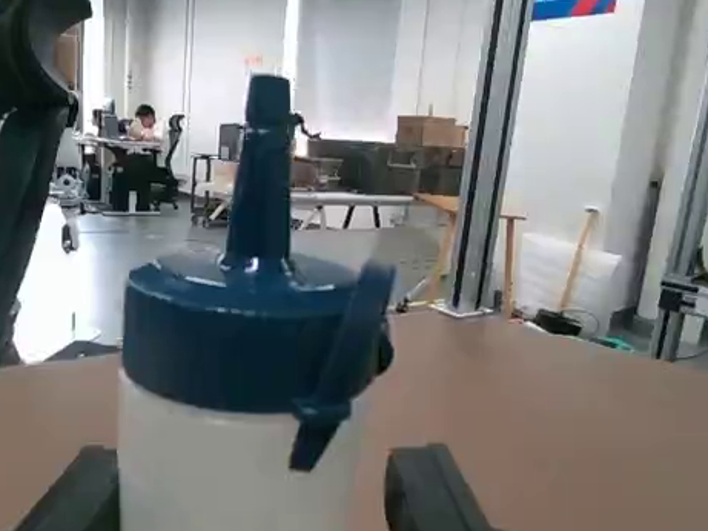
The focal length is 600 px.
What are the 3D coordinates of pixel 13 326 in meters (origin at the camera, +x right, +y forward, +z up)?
(-0.586, 0.972, -0.104)

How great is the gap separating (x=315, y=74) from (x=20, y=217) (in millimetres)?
4956

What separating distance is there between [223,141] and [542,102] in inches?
82.17

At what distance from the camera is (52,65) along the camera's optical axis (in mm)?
845

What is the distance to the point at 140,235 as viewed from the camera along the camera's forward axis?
5042 mm

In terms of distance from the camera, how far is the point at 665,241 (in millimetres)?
3586

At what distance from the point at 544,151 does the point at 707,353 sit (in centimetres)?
140.5

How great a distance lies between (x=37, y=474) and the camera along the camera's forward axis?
1.009ft

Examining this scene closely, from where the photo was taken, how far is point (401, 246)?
2.859 meters

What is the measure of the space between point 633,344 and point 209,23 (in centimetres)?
510.0

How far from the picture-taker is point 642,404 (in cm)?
51.1

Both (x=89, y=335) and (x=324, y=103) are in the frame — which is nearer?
(x=89, y=335)

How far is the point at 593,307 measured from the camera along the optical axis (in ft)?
11.095

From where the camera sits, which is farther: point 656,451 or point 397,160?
point 397,160

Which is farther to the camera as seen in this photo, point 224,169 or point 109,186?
point 109,186

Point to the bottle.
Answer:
[238, 508]

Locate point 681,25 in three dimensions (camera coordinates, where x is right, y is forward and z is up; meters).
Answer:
(1.801, 3.426, 1.331)

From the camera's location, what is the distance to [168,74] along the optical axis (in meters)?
6.212
